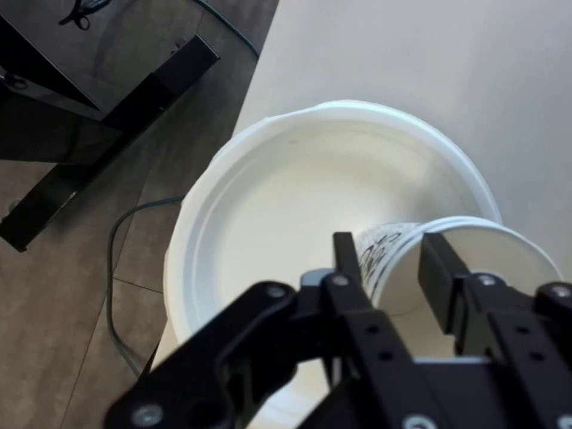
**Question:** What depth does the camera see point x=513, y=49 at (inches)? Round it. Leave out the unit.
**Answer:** 12

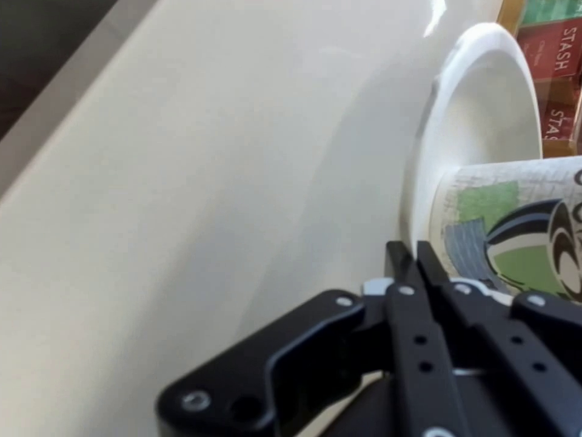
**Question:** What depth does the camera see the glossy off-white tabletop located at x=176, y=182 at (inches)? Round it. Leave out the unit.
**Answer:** 7

